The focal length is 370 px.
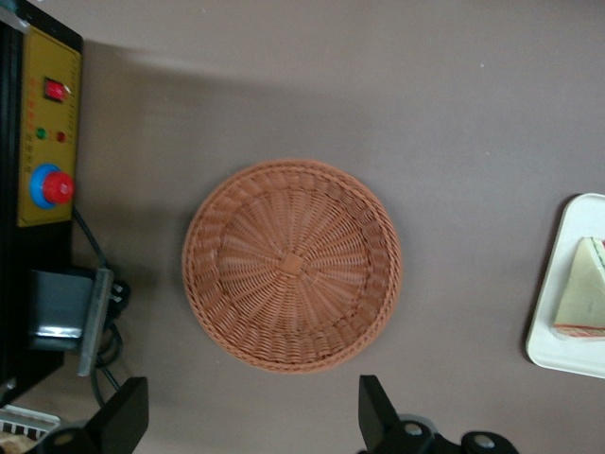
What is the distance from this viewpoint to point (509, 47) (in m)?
0.498

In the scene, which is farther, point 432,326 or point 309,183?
point 432,326

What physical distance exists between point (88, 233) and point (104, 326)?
5.50 inches

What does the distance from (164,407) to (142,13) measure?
58.4 cm

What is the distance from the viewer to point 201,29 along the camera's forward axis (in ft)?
1.654

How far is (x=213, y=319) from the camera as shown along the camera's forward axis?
1.661 feet

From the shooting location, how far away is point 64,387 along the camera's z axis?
22.98 inches

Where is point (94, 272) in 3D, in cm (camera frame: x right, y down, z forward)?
(-29.1, 5.7, 50.2)

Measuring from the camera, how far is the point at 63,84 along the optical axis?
0.469 meters

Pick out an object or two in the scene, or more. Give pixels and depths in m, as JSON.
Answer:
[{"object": "sandwich", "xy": [583, 299], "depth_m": 0.510}]

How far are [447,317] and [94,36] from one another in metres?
0.649

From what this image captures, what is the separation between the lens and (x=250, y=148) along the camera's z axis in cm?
52.2

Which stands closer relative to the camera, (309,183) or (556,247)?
(309,183)

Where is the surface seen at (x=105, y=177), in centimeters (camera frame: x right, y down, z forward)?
(-29.1, -7.9, 53.2)

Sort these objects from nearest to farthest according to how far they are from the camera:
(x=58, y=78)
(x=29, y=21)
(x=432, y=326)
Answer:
1. (x=29, y=21)
2. (x=58, y=78)
3. (x=432, y=326)

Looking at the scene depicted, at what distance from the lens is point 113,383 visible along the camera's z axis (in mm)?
566

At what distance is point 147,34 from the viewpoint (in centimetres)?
50.6

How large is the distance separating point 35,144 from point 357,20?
1.443 ft
